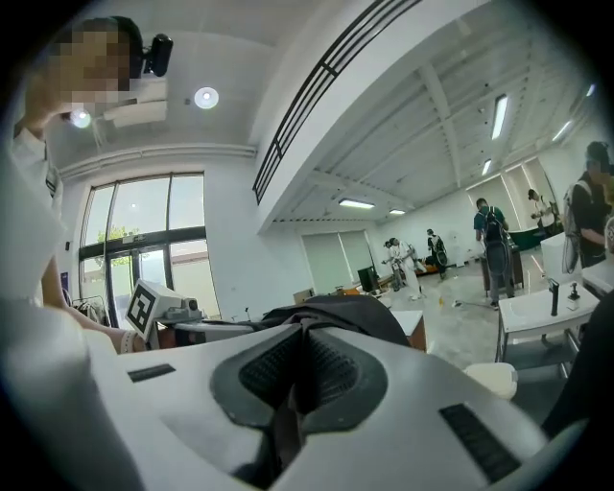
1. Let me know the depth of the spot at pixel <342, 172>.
Close to 7.3 feet.
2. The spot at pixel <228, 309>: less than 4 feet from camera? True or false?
false
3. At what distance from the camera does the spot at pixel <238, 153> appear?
Around 10.9 feet.
